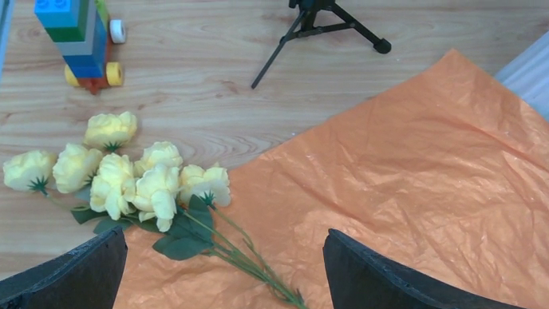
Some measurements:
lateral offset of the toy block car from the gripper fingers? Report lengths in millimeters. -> 143 millimetres to the left
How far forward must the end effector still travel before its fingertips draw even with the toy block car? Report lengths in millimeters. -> 260 millimetres
